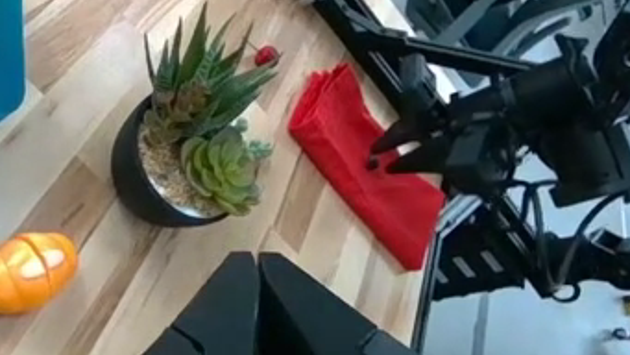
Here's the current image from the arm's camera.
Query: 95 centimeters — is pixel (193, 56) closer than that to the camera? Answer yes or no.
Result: Yes
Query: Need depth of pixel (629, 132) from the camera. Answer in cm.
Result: 59.4 centimeters
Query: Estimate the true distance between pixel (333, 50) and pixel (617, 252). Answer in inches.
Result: 19.3 inches
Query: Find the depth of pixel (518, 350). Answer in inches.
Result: 120.8 inches
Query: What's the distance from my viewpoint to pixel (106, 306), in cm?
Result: 39.3 centimeters
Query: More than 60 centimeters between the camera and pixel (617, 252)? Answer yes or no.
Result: Yes
